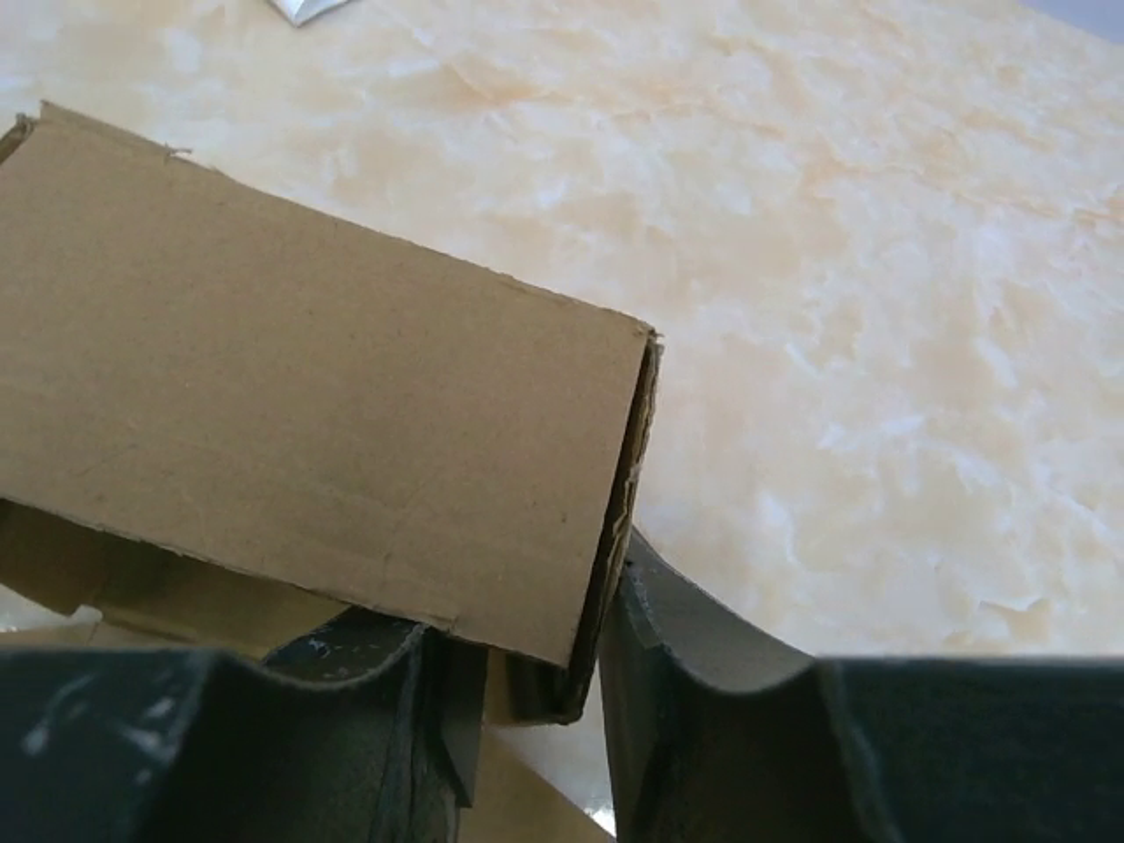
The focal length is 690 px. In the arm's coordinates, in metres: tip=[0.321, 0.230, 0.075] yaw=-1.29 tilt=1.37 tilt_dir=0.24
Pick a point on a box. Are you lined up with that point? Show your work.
Box: pixel (259, 387)
Where the gripper would land if lowered vertically: (544, 520)
Offset right in the image ≈ -0.051 m
Offset up in the image ≈ -0.003 m
Image right, in the arm's axes = (cos(yaw), sin(yaw)) = (cos(-1.29), sin(-1.29)) = (0.277, -0.961)
Image up, in the arm's axes = (-sin(yaw), cos(yaw)) = (0.961, 0.277)
Move = offset right * image right + offset up * image up = -0.051 * (0.277, -0.961) + (-0.003) * (0.961, 0.277) = (-0.017, 0.048) m
New position = tip + move = (0.321, 0.230) + (-0.017, 0.048) = (0.304, 0.278) m
Distance to move = sqrt((-0.017)^2 + 0.048^2) = 0.051 m
Lined up (within 0.02 m)? 0.051 >= 0.02, so no
